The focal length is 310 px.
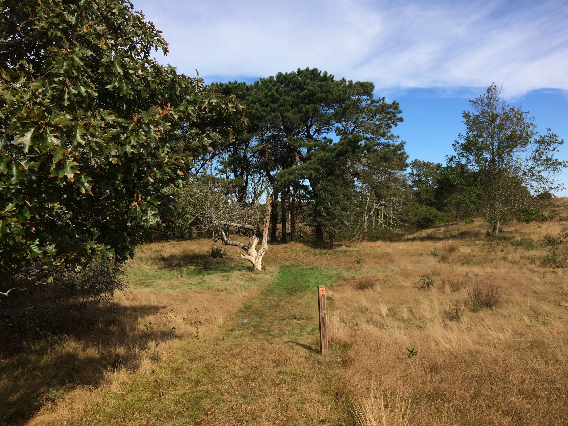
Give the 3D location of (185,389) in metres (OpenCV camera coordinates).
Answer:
(-1.76, 3.14, 5.44)

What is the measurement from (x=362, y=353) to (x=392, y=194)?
75.4ft

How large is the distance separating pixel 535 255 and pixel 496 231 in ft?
37.4

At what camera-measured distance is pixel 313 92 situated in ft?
91.6

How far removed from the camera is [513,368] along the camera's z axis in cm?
495

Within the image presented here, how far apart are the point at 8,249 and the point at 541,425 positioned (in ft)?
20.3

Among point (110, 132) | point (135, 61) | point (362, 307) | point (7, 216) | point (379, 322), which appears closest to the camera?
point (7, 216)

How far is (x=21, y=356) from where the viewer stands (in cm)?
588

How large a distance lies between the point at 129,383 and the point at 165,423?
137cm

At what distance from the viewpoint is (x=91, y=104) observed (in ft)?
16.3

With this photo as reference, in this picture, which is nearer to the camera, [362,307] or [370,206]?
[362,307]

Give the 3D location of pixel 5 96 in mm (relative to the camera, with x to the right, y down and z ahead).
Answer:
(-2579, -1079, 2830)

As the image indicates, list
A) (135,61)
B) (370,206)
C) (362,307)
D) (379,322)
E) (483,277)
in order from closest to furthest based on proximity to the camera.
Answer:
(135,61)
(379,322)
(362,307)
(483,277)
(370,206)

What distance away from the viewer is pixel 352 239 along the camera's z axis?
126 feet

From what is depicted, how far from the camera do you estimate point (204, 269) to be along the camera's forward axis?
68.0 feet

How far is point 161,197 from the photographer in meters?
5.52

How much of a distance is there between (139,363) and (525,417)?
6425mm

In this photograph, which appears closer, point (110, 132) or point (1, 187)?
point (1, 187)

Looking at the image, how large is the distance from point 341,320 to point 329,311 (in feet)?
4.28

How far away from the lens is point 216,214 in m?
19.1

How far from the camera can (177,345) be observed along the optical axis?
7.40 m

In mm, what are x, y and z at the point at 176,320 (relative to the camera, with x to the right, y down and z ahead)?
(-3335, 3330, 9492)

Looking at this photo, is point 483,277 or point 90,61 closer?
point 90,61
